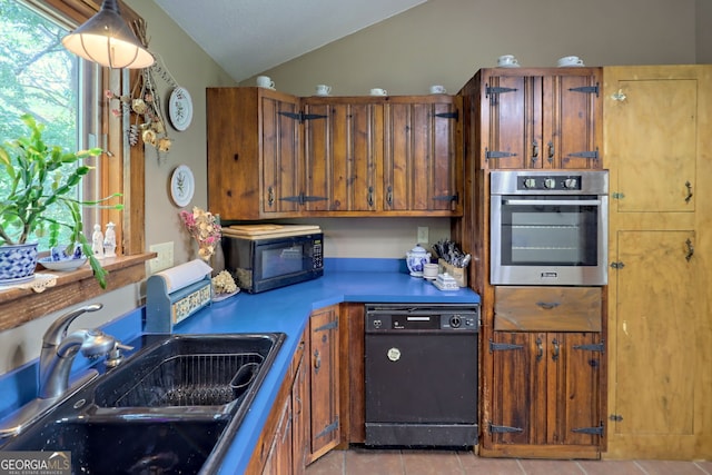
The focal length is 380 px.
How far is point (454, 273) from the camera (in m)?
2.28
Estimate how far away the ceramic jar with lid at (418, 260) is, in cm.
259.0
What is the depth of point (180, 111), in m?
1.83
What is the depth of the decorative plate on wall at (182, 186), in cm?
186.9
